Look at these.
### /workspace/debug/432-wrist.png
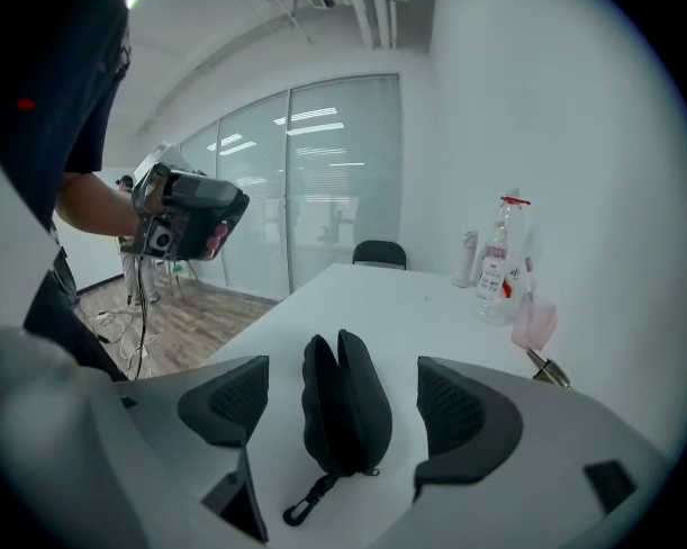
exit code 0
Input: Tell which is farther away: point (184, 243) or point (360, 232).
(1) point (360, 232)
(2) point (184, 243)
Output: 1
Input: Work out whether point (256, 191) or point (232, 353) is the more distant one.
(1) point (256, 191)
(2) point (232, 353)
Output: 1
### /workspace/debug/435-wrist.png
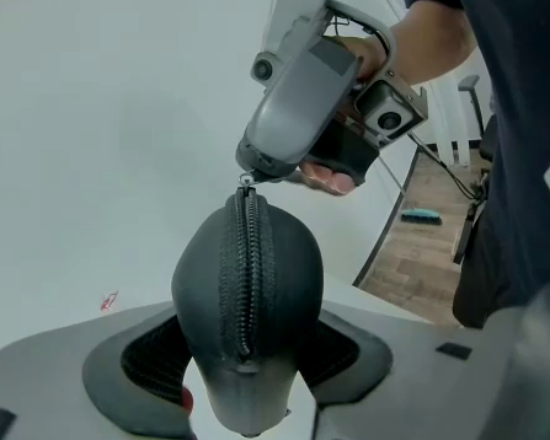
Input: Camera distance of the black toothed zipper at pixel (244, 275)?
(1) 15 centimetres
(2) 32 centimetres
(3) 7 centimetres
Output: 3
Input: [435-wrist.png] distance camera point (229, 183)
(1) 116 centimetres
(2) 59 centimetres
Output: 2
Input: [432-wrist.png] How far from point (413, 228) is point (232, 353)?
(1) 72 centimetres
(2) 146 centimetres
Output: 2
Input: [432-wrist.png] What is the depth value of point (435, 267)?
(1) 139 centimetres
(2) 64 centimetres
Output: 1
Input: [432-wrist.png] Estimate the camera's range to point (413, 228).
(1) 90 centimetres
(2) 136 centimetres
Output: 2
